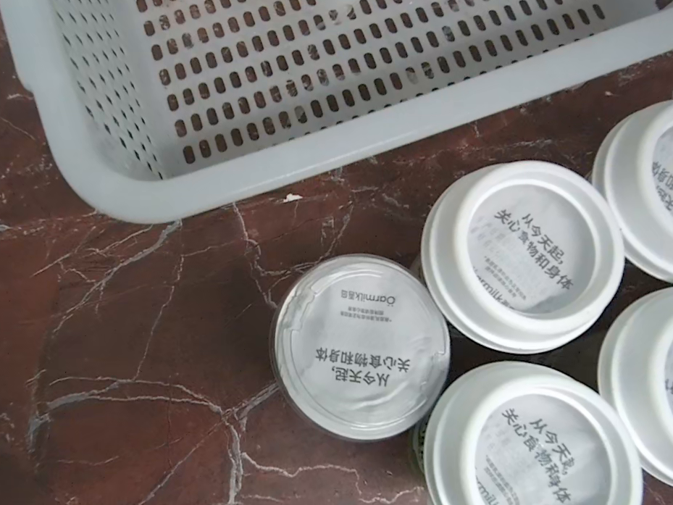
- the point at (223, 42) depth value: 11.4 in
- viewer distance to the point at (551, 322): 7.9 in
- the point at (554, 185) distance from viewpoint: 8.7 in
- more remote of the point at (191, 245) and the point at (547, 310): the point at (191, 245)
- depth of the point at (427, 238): 8.5 in
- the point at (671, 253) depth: 8.8 in
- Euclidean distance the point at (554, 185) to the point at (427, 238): 2.0 in
